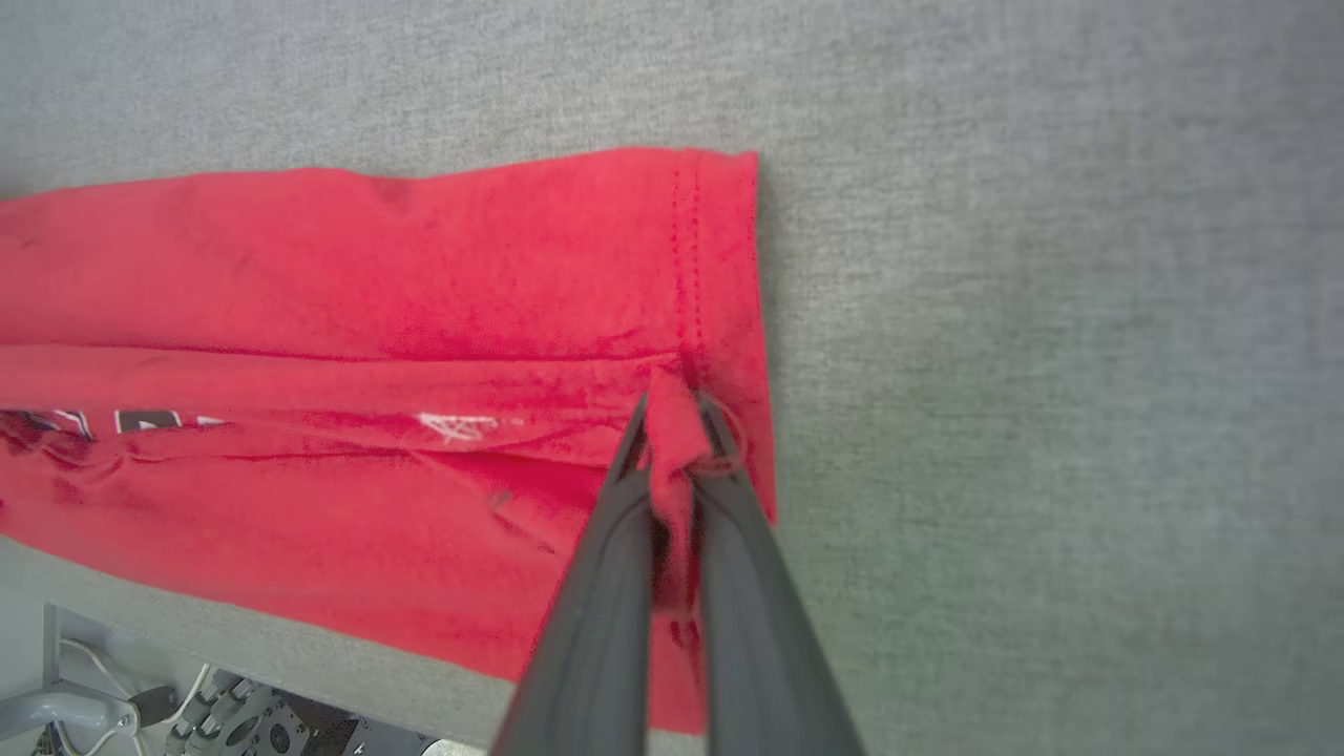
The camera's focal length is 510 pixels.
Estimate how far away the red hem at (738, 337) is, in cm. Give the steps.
Actual span ≈ 1.4 cm
Opposite edges: (698, 340), (764, 336)
Span in the image = √((764 − 698)² + (340 − 336)²) = 66 px
Distance = focal length × actual span / span in the image = 510 × 1.4 / 66 = 10.8 cm
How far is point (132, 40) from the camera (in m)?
0.182
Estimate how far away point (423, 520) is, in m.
0.143
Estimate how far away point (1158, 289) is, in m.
0.092
